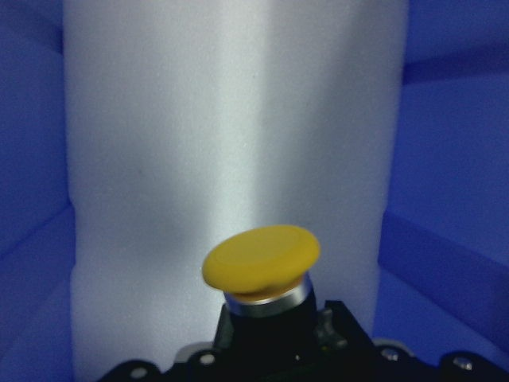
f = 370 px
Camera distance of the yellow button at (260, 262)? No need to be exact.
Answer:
about 5 inches
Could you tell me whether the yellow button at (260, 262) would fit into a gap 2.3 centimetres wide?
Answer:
no
